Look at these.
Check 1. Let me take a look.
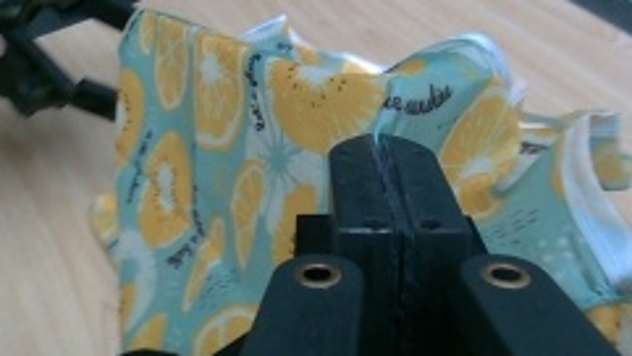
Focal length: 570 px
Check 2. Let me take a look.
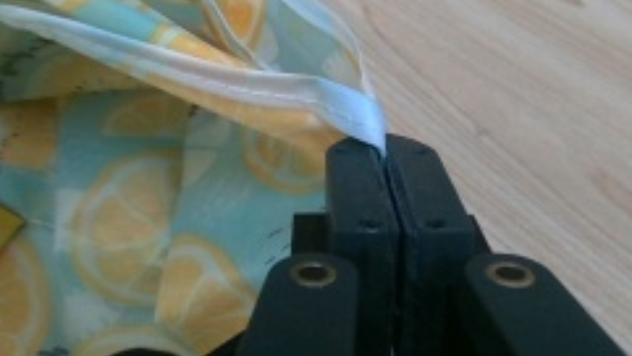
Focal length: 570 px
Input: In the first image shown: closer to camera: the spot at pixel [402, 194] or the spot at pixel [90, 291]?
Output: The spot at pixel [402, 194]
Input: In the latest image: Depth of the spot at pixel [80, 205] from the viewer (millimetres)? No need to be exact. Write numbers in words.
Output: One hundred sixty-four millimetres
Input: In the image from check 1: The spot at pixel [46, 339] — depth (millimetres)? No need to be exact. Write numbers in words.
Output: Three hundred twenty-two millimetres
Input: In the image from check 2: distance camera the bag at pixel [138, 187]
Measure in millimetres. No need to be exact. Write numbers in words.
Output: One hundred sixty-seven millimetres
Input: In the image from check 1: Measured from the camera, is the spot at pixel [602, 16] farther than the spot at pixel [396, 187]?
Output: Yes
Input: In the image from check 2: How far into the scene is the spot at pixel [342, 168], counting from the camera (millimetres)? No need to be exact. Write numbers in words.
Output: Ninety-nine millimetres
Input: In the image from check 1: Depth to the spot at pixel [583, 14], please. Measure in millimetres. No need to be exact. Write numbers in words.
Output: Five hundred twelve millimetres
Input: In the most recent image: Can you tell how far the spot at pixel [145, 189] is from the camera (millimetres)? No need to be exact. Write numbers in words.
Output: One hundred sixty-seven millimetres
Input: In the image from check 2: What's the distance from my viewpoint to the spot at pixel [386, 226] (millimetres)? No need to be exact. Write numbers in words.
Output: Eighty-two millimetres
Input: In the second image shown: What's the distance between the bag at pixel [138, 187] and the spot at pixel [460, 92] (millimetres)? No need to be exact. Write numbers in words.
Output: One hundred three millimetres
